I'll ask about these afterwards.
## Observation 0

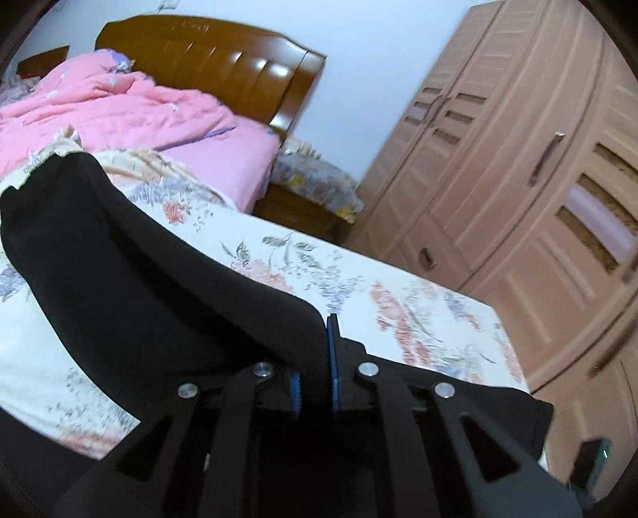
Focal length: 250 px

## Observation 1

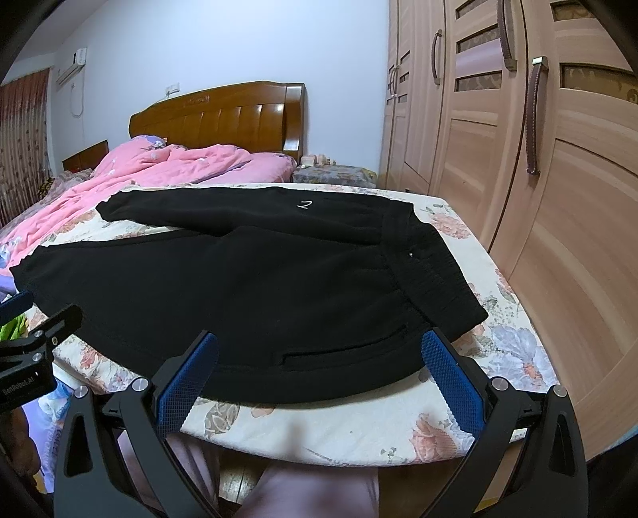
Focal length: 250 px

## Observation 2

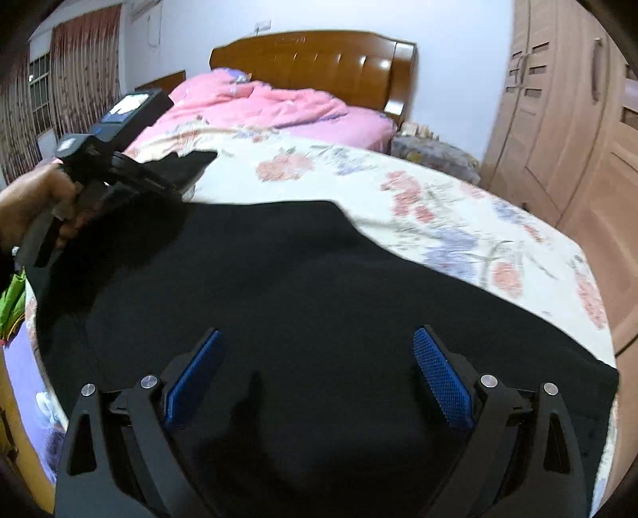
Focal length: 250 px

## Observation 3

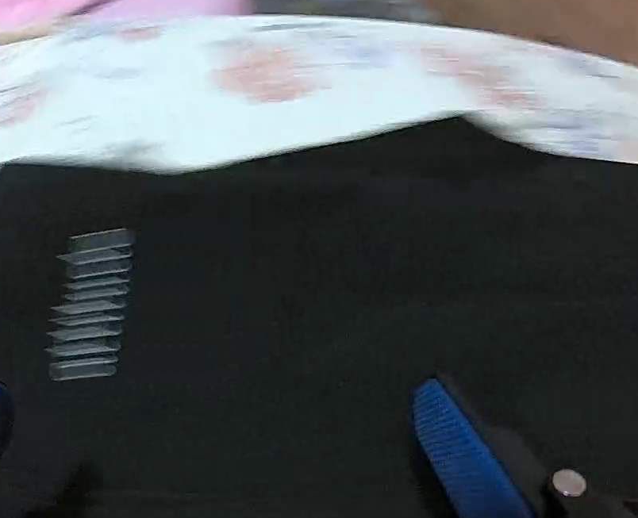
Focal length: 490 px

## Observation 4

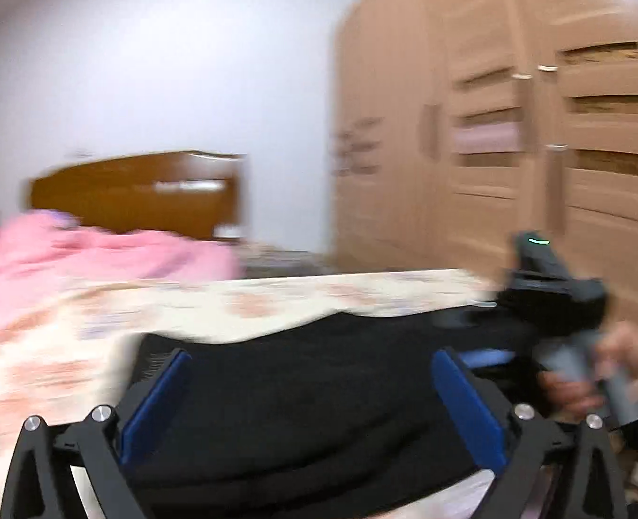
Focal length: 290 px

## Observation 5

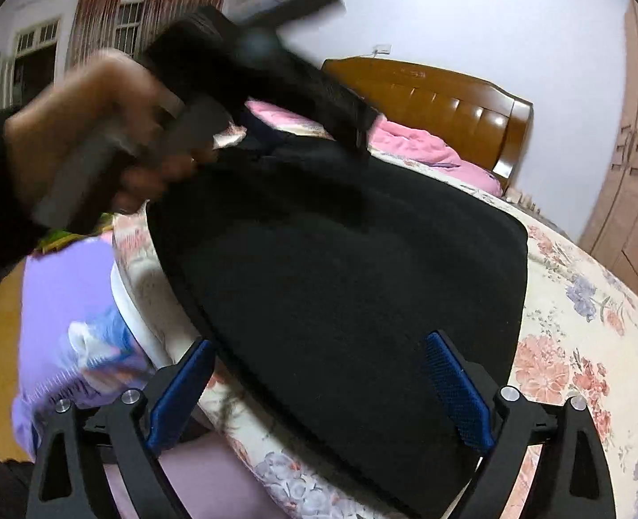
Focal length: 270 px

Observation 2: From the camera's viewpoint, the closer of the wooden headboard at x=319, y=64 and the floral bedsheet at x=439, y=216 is the floral bedsheet.
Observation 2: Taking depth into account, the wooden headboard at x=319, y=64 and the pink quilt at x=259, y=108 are 0.810 metres apart.
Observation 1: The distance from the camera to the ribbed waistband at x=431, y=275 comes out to 0.261 metres.
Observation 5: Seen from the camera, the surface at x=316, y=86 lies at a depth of 0.124 metres.
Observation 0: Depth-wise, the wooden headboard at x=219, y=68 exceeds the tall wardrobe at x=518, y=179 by 0.469 metres.
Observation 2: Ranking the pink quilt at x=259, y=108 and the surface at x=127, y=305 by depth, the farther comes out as the pink quilt at x=259, y=108.
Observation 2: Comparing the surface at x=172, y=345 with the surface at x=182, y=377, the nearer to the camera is the surface at x=182, y=377.
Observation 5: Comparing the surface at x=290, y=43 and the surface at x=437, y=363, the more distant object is the surface at x=290, y=43.
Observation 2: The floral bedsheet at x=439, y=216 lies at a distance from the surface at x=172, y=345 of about 0.322 metres.
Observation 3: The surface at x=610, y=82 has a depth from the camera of 0.482 metres.
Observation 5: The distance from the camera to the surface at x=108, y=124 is 0.096 metres.
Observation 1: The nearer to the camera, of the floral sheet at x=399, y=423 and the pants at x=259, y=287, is the floral sheet.
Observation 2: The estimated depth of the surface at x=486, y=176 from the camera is 1.161 metres.
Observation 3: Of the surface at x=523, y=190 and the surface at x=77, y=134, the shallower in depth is the surface at x=523, y=190.
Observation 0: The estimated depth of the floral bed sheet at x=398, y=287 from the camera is 0.378 metres.
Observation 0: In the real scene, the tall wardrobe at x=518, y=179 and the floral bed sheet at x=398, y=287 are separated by 0.584 metres, point to point.
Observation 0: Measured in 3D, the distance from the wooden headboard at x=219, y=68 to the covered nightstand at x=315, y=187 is 0.951 metres.
